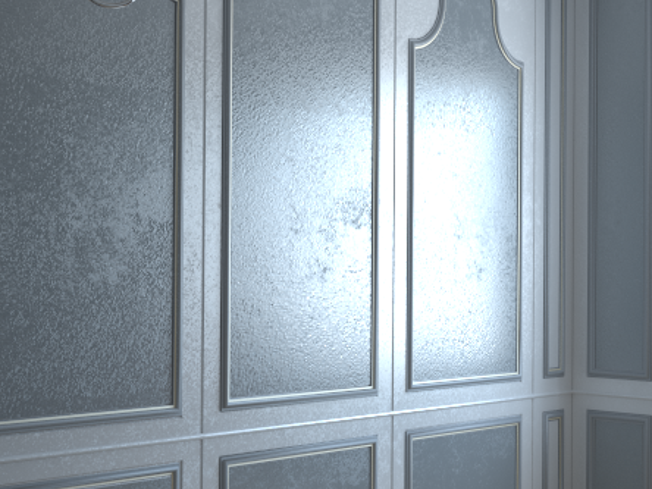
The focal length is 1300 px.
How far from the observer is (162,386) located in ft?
14.3

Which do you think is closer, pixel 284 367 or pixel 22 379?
pixel 22 379

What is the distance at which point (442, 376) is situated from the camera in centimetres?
548

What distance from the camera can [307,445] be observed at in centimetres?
487

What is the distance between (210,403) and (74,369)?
60 centimetres

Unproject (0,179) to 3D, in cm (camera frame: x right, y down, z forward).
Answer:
(-98, -19, 390)

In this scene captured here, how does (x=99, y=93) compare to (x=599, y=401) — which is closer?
(x=99, y=93)

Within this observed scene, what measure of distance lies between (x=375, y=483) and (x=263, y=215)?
3.97ft

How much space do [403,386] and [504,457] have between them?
800 millimetres

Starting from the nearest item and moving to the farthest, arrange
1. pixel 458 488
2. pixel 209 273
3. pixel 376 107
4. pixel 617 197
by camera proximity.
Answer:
1. pixel 209 273
2. pixel 376 107
3. pixel 458 488
4. pixel 617 197

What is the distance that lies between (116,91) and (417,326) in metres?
1.76

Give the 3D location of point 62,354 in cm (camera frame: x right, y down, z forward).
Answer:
(-82, 34, 406)

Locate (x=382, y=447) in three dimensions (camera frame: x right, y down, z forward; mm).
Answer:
(225, 809, 5195)

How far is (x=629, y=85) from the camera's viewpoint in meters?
6.05

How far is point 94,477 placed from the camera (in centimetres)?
415

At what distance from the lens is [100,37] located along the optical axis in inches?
165

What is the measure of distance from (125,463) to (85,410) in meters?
0.25

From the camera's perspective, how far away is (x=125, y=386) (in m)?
4.24

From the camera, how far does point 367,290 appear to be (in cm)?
514

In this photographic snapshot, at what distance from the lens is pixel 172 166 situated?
4.40m

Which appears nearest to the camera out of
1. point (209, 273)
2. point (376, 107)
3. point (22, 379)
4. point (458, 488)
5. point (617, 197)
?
point (22, 379)

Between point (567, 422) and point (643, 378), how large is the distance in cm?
45

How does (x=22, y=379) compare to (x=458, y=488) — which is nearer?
(x=22, y=379)
